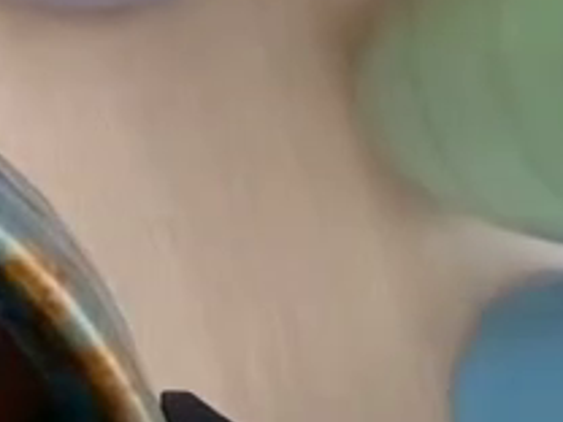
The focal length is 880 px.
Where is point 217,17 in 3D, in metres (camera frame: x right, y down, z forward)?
(-0.017, -0.049, 0.229)

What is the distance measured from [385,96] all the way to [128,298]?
7.8 centimetres

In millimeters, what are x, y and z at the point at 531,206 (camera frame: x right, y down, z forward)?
(45, 0, 185)

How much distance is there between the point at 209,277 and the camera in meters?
0.226

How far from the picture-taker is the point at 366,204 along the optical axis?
242 mm

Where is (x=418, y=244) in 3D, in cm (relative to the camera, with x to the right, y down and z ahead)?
(3.4, 0.9, 24.7)

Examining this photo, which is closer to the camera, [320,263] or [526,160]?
[526,160]

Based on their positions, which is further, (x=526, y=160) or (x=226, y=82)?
(x=226, y=82)

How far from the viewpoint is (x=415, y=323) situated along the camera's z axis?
24.6cm

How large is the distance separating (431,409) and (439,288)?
3.2cm

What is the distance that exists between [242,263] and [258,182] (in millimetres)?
21

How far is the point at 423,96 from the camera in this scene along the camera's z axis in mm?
200

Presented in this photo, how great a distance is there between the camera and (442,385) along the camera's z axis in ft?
0.816

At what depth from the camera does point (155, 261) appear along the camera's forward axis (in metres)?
0.221

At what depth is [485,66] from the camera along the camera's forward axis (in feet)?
0.558

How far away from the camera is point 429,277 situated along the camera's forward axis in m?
0.248

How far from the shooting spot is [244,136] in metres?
0.230

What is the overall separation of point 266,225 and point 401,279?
0.130 feet

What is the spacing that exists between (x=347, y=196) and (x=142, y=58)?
0.064 meters

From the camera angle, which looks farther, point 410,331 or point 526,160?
point 410,331

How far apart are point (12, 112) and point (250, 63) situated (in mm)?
62
